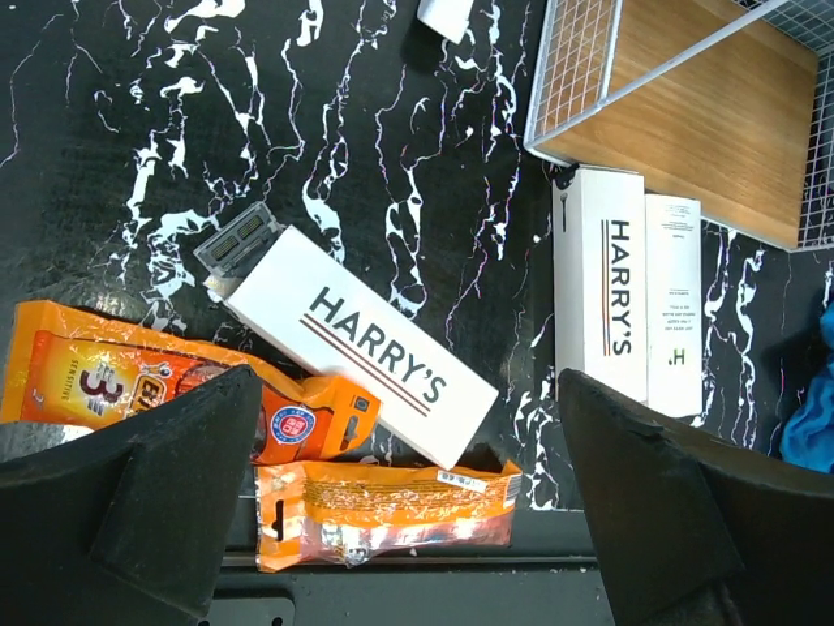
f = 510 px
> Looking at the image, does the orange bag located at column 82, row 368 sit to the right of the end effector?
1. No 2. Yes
1
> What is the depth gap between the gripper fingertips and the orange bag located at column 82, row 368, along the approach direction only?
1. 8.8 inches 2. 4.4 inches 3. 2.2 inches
3
